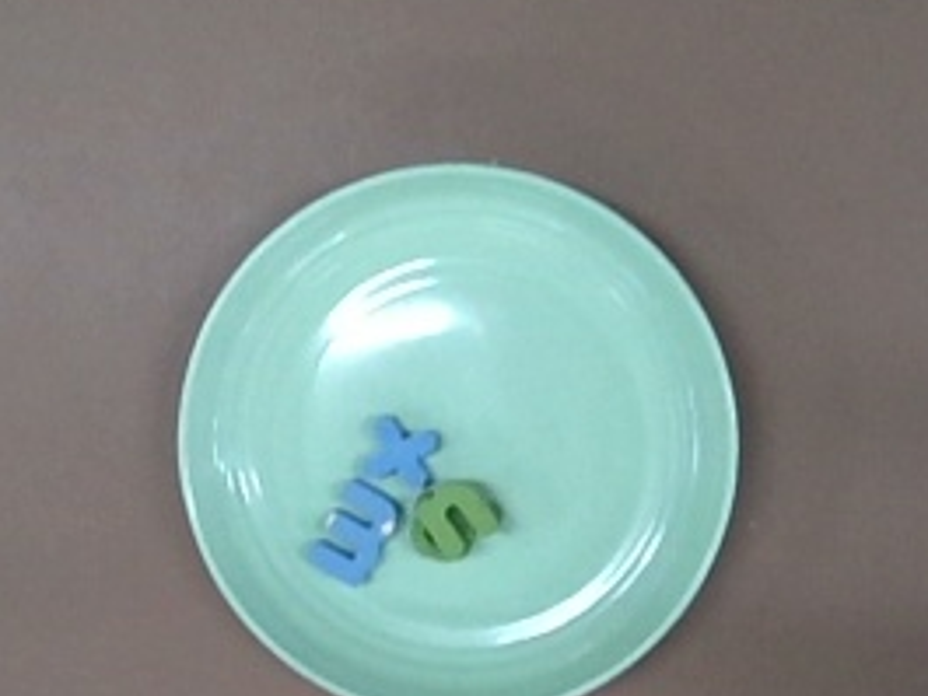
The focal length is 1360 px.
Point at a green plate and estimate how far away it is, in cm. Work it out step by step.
Pixel: (467, 299)
Edge pixels: (180, 444), (737, 444)
Apparent span = 737 − 180 = 557 px
True span ≈ 19.9 cm
Depth = focal length × true span ÷ apparent span = 1360 × 19.9 ÷ 557 = 48.6 cm
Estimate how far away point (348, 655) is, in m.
0.510
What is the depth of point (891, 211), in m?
0.471
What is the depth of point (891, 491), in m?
0.485
